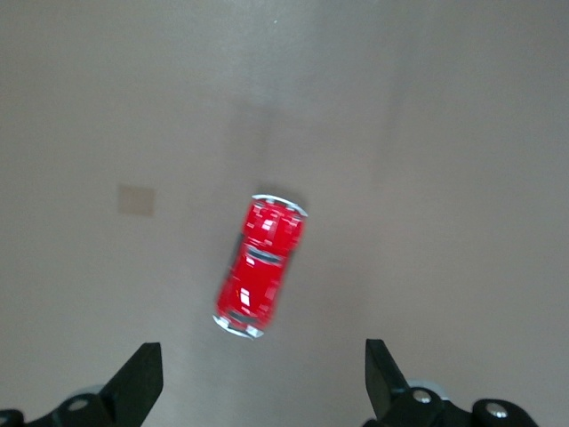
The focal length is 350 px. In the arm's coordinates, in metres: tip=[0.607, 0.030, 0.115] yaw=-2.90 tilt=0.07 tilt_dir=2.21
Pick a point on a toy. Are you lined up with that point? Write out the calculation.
Toy: pixel (260, 268)
Where the gripper would land: (270, 280)
Gap right in the image ~ -0.008 m
Gap up in the image ~ 0.010 m
Image right, in the arm's axes = (cos(yaw), sin(yaw)) = (cos(-2.90), sin(-2.90)) = (-0.971, -0.239)
Image up, in the arm's axes = (-sin(yaw), cos(yaw)) = (0.239, -0.971)
Move = gap right * image right + gap up * image up = -0.008 * (-0.971, -0.239) + 0.010 * (0.239, -0.971) = (0.010, -0.008) m
Target = tip + move = (0.607, 0.030) + (0.010, -0.008) = (0.617, 0.022) m
Length of the move = sqrt(0.010**2 + (-0.008)**2) = 0.013 m
Lined up (within 0.02 m)? 0.013 < 0.02, so yes
